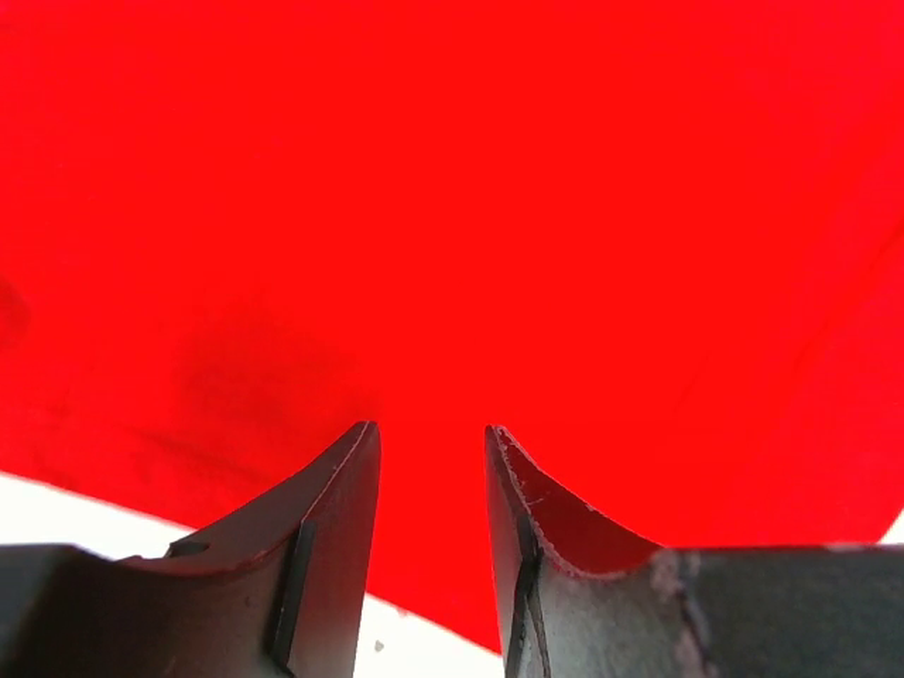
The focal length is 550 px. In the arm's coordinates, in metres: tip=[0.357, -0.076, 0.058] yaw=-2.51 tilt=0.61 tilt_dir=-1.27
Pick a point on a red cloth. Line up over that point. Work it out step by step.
Red cloth: pixel (468, 212)
Where the gripper would land: (408, 384)
Offset right in the image ≈ 0.019 m
Offset up in the image ≈ 0.057 m
Image right, in the arm's axes = (cos(yaw), sin(yaw)) = (cos(-2.51), sin(-2.51)) = (-0.807, -0.590)
Image up, in the arm's axes = (-sin(yaw), cos(yaw)) = (0.590, -0.807)
Move = offset right · image right + offset up · image up = 0.019 · (-0.807, -0.590) + 0.057 · (0.590, -0.807) = (0.018, -0.057) m
Goal = tip + move = (0.357, -0.076) + (0.018, -0.057) = (0.375, -0.133) m
Length of the move = √(0.018² + (-0.057)²) = 0.060 m
Lined up before the move (within 0.02 m)? 0.060 ≥ 0.02, so no
